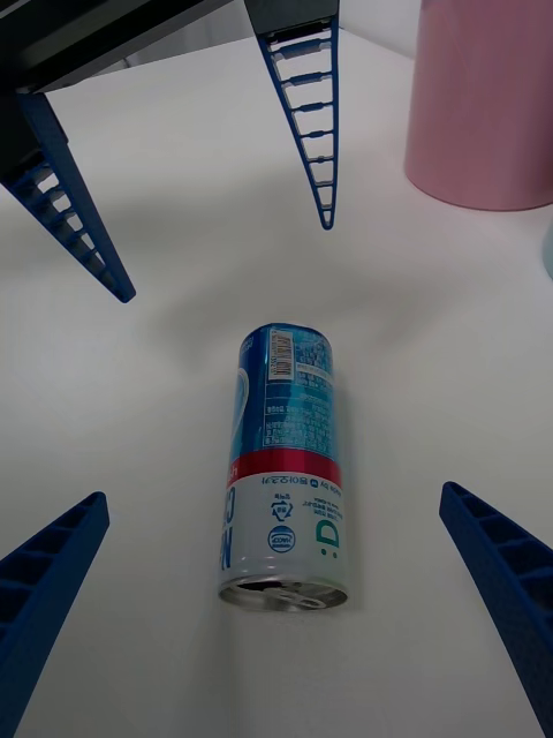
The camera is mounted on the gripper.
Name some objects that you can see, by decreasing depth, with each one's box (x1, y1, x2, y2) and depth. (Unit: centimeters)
- pink cylindrical container: [406, 0, 553, 210], 33.4 cm
- blue and white can: [219, 324, 348, 611], 16.7 cm

